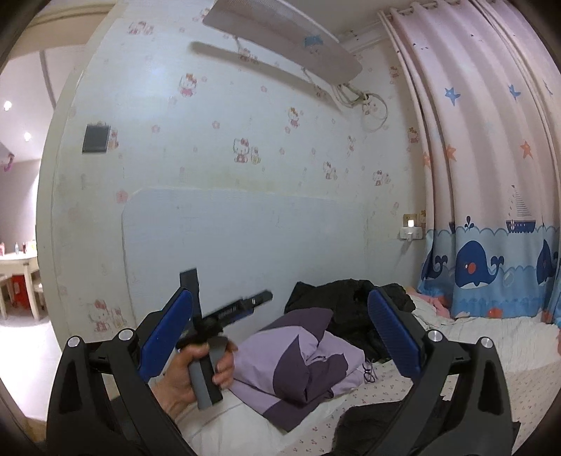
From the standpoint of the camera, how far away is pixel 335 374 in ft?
1.476

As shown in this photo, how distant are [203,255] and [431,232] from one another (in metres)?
1.086

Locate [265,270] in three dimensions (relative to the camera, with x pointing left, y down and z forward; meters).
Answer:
(0.052, 0.162, 0.813)

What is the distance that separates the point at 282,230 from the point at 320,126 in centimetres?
64.7

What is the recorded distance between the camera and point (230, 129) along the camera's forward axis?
731 millimetres

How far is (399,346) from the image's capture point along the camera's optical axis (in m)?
0.075

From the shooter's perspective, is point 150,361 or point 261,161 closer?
point 150,361

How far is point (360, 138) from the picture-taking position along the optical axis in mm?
1334

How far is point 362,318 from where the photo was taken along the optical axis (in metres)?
0.693

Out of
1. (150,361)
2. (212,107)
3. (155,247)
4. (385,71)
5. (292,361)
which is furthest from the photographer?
(385,71)

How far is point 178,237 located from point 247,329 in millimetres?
419

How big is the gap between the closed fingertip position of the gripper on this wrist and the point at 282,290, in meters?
0.770

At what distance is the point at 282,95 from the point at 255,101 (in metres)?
0.189

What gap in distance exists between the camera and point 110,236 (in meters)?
0.474

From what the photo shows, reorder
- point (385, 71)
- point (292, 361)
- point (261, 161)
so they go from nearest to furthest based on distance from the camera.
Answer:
point (292, 361)
point (261, 161)
point (385, 71)

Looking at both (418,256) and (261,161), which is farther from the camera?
(418,256)

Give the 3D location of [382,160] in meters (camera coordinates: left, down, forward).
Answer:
(-0.674, -0.441, 1.243)

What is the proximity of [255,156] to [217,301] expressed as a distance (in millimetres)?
549

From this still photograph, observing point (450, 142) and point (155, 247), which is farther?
point (450, 142)

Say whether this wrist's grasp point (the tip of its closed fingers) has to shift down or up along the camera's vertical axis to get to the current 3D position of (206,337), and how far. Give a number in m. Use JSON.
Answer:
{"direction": "down", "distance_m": 0.115}

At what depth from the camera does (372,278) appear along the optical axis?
1.326 meters

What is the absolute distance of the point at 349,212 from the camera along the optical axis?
4.000 feet

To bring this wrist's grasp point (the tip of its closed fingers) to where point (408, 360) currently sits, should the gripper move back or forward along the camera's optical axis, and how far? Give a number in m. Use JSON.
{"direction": "back", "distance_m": 0.064}

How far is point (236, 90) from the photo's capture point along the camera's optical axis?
74.2 cm

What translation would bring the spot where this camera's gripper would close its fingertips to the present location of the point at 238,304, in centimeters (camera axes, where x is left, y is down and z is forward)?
(5.7, 6.8, 15.3)

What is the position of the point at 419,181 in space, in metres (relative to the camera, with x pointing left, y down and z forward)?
(-0.835, -0.277, 1.064)

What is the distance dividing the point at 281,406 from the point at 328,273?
762 mm
